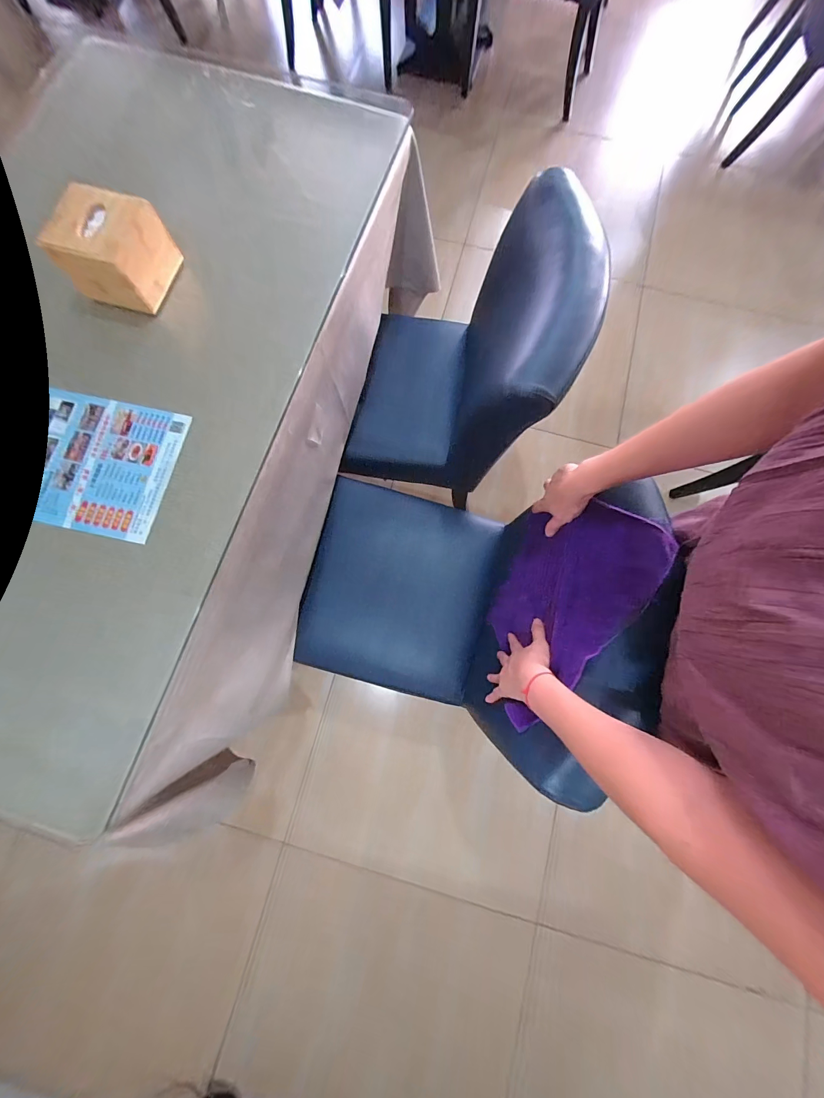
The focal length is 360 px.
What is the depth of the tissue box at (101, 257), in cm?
54.6
